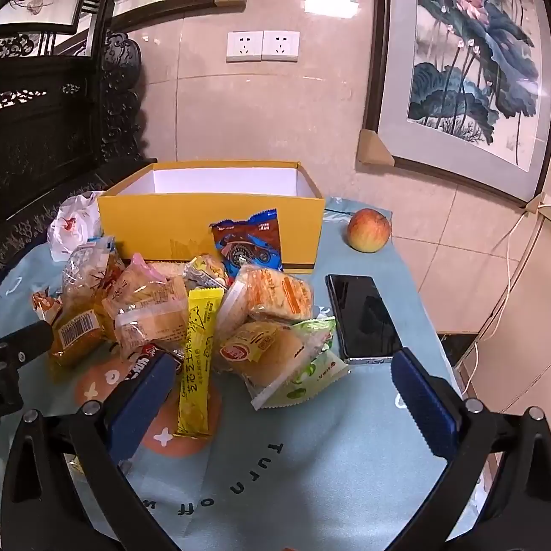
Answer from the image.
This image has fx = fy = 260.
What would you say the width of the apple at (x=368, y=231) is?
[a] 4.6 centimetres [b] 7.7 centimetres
[b]
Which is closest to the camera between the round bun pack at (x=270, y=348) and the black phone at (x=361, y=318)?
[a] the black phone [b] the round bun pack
[b]
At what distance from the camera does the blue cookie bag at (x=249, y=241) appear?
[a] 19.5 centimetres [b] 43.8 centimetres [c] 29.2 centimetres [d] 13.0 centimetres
[c]
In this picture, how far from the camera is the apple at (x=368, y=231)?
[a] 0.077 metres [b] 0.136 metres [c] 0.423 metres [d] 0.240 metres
[c]
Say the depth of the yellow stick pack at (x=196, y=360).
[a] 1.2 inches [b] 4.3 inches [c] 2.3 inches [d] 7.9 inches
[d]
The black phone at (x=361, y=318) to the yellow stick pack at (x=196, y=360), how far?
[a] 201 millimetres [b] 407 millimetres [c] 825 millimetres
[a]
